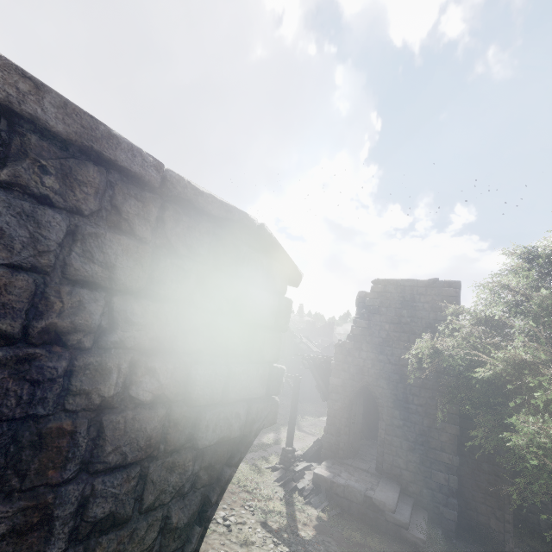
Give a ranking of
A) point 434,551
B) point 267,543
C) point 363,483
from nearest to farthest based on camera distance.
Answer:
point 267,543
point 434,551
point 363,483

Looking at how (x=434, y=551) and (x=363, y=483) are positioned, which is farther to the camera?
(x=363, y=483)

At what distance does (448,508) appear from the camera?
11.7m

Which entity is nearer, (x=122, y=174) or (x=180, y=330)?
(x=122, y=174)

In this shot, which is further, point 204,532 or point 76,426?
point 204,532

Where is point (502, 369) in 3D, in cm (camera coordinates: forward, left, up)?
(659, -540, -223)

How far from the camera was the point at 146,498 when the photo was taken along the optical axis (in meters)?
2.19

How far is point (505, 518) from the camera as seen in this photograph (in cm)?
1157

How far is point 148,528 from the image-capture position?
2.21m

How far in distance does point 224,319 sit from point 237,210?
1.16m

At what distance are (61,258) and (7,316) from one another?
42 cm

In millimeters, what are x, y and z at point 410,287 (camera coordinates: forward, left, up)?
(14766, -7175, -623)

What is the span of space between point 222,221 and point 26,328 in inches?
67.7

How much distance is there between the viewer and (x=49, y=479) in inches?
66.4

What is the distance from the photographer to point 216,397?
270cm

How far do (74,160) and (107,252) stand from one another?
0.61 meters

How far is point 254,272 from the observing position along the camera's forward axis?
321cm

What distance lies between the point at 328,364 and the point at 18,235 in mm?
19354

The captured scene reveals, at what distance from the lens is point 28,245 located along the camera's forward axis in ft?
5.25

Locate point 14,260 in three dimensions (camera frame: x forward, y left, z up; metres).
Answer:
(1.55, 1.47, 0.09)

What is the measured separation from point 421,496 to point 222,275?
50.2 ft

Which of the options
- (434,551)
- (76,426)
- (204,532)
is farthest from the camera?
(434,551)

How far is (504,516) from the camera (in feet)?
38.1
